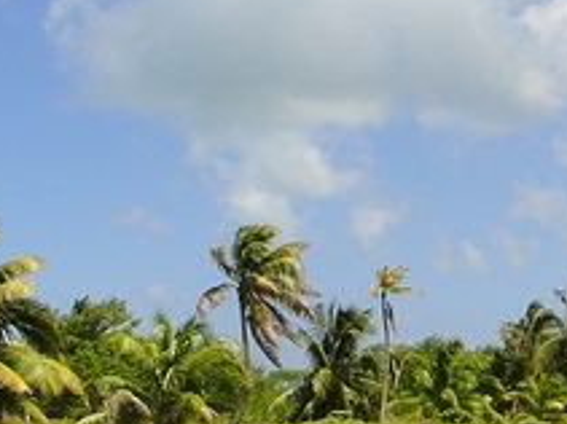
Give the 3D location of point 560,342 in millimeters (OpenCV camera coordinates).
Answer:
(14968, 7063, 57736)

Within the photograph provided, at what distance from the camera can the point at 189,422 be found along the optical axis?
3742 cm

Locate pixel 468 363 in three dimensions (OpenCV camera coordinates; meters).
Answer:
(10.20, 8.37, 59.17)

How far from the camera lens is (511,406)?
6097 centimetres

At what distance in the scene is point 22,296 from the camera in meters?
34.9

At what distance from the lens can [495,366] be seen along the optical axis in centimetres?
6488

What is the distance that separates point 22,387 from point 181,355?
5.61m

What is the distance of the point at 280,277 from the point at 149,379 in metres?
6.98

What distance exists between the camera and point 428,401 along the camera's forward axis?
178 ft

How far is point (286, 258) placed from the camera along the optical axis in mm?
41263

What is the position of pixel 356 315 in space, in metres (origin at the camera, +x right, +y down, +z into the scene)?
(3.52, 5.00, 52.40)

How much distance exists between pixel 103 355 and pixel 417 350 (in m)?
20.1

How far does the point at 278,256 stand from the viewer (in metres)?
41.3

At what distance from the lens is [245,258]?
40998 mm

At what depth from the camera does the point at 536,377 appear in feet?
200
